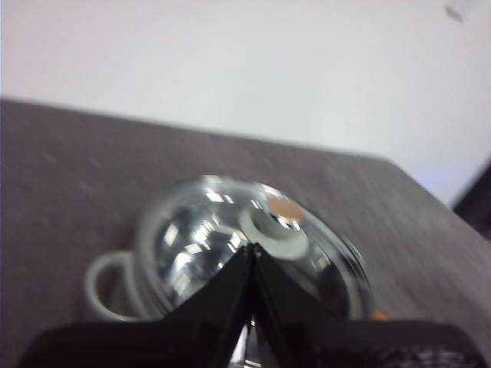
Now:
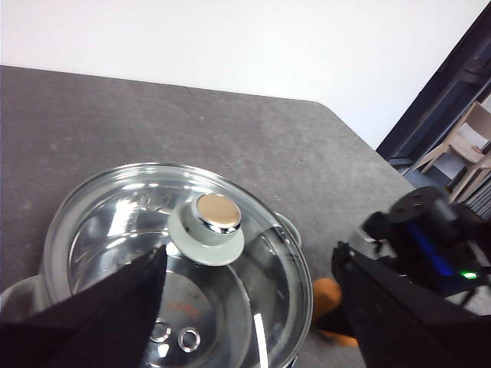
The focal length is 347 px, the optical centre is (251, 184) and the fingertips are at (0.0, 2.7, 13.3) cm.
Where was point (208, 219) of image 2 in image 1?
[276, 213]
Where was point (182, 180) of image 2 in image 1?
[250, 194]
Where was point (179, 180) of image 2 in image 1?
[247, 194]
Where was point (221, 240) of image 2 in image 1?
[287, 235]
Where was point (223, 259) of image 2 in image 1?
[288, 253]
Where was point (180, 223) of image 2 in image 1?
[251, 222]
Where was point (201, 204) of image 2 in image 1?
[270, 201]
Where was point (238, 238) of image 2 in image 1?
[302, 237]
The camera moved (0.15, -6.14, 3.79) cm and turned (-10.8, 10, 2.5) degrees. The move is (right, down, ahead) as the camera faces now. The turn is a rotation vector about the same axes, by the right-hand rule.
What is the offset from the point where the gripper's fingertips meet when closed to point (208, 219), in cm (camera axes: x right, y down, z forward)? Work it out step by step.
In image 1: (276, 213)
Lens distortion: small
With the camera's turn undone = (276, 213) rotated by (10.8, -10, -2.5) degrees = (215, 147)
Shift in y = 147 - 219 = -72 px
Pixels from centre = 147 - 184 = -37 px
Depth = (focal length × move down - pixels from centre × move ahead) / shift = (347 × (-6.14) - (-37) × 3.79) / (-72) = (-2130.58 - (-140.23)) / (-72) = -1990.35 / (-72) = 27.6 cm
Right of the camera = (x - centre x) × depth / focal length = (208 - 251) × 27.6 / 347 = -3.4 cm
Down from the camera = (y - centre y) × depth / focal length = (219 - 184) × 27.6 / 347 = 2.8 cm
From the fingertips = (right, down, depth) - fingertips = (-3.4, 2.8, 27.6) - (0.0, 2.7, 13.3) = (-3.4, 0.1, 14.3) cm
Is that point where the fingertips would close? no
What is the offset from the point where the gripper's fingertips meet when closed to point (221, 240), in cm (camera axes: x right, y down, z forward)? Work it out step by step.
In image 1: (287, 235)
Lens distortion: small
With the camera's turn undone = (287, 235) rotated by (10.8, -10, -2.5) degrees = (227, 169)
Shift in y = 169 - 240 = -71 px
Pixels from centre = 169 - 184 = -15 px
Depth = (focal length × move down - pixels from centre × move ahead) / shift = (347 × (-6.14) - (-15) × 3.79) / (-71) = (-2130.58 - (-56.85)) / (-71) = -2073.73 / (-71) = 29.2 cm
Right of the camera = (x - centre x) × depth / focal length = (221 - 251) × 29.2 / 347 = -2.5 cm
Down from the camera = (y - centre y) × depth / focal length = (240 - 184) × 29.2 / 347 = 4.7 cm
From the fingertips = (right, down, depth) - fingertips = (-2.5, 4.7, 29.2) - (0.0, 2.7, 13.3) = (-2.5, 2.0, 15.9) cm
Is that point where the fingertips would close? no
